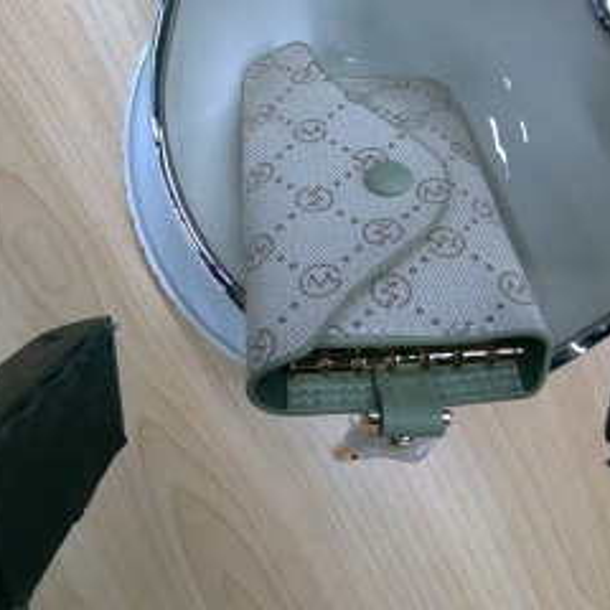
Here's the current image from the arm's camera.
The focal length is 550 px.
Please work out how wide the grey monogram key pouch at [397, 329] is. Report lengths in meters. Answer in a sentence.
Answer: The width of the grey monogram key pouch at [397, 329] is 0.059 meters.
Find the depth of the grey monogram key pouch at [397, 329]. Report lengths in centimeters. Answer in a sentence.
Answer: In this image, the depth of the grey monogram key pouch at [397, 329] is roughly 10.8 centimeters.
